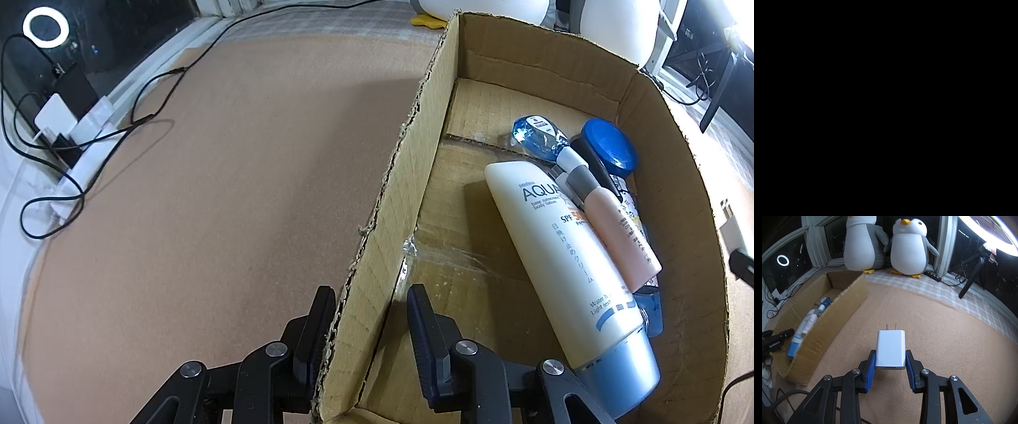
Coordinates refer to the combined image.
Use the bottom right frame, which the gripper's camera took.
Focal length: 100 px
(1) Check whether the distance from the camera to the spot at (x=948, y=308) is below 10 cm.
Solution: no
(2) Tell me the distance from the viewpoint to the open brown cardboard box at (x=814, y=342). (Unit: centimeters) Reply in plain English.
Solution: The distance between the lens and the open brown cardboard box at (x=814, y=342) is 12.2 cm.
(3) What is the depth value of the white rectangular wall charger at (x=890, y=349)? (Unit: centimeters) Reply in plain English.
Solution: In camera coordinates, the white rectangular wall charger at (x=890, y=349) has a depth of 10.9 cm.
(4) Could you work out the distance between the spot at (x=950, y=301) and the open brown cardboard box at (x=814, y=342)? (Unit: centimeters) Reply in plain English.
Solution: Straight-line distance, the spot at (x=950, y=301) to the open brown cardboard box at (x=814, y=342): 32.0 cm.
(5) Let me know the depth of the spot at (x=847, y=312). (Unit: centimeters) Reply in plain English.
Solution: The depth of the spot at (x=847, y=312) is 18.0 cm.
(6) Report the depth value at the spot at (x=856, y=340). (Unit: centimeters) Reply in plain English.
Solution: The spot at (x=856, y=340) sits 17.3 cm from the camera.
